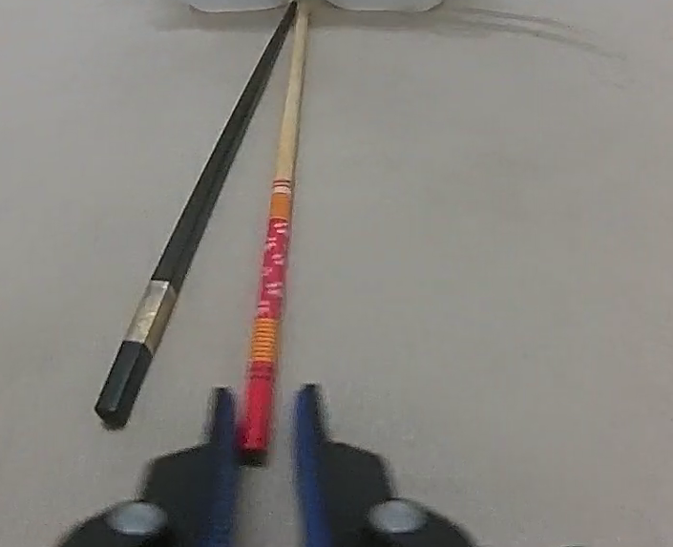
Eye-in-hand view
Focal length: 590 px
Query: depth from camera for the spot at <553, 385>
Result: Roughly 0.131 m.
Query: At what distance from the camera does the black chopstick appear? (Use 'NOT_FOUND' if it's out of view.)
Result: Roughly 0.180 m.
Query: Point to the red chopstick, then give the depth in metres. (Use 'NOT_FOUND' if it's out of view.)
Result: <276, 260>, 0.159 m
Query: distance camera the spot at <285, 363>
Result: Roughly 0.140 m.
